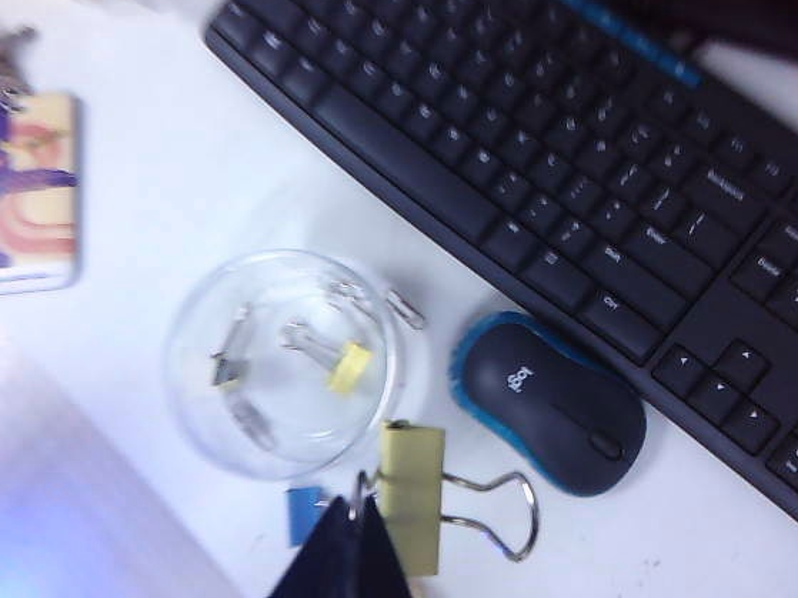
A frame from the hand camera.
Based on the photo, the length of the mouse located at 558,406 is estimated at 9.7 cm.
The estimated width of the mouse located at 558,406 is 5.3 cm.
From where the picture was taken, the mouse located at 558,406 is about 29.0 cm away.
